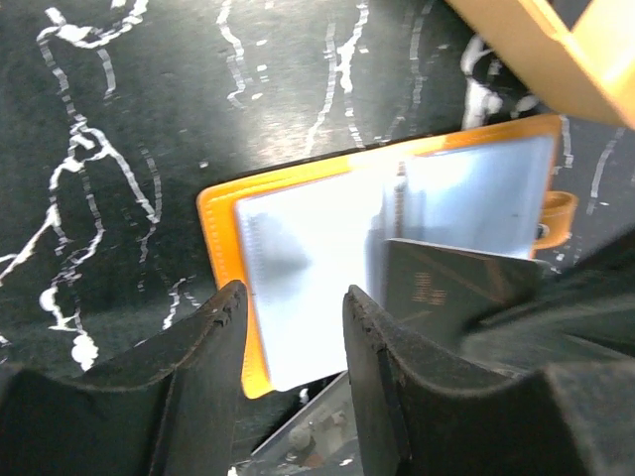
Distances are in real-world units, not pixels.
> How far does point (76,245) sit from point (546,36)? Round it.
0.16 m
> How far does point (490,343) sit from point (382,254)? Round it.
0.05 m
> How far does point (303,405) sit from point (98,197)? Round it.
0.14 m
